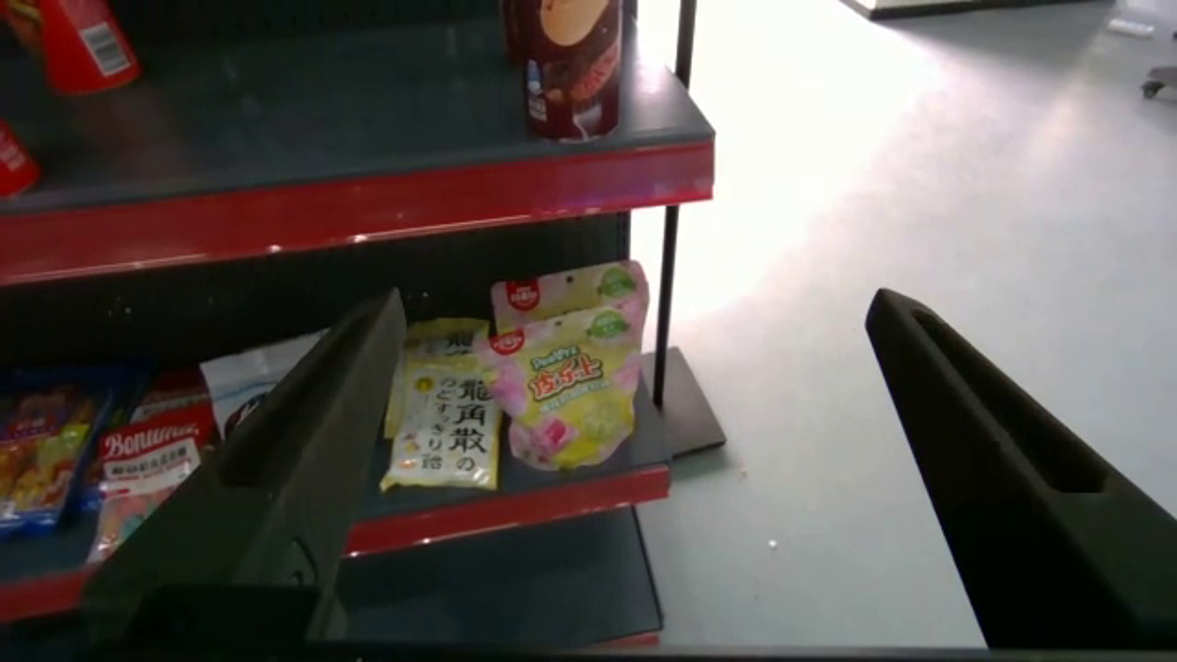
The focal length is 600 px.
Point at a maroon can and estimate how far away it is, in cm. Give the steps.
Location: (572, 67)
Opposite edges: (525, 70), (620, 70)
Size in the image = 620 - 525 = 95 px
Actual size ≈ 6.2 cm
Distance = focal length × actual size / size in the image = 600 × 6.2 / 95 = 39.2 cm
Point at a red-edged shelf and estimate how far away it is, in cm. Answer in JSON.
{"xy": [368, 203], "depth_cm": 38.9}
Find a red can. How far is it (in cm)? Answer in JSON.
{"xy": [83, 37], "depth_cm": 46.7}
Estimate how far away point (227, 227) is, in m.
0.38
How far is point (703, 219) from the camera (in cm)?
209.5
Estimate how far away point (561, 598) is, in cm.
102.6
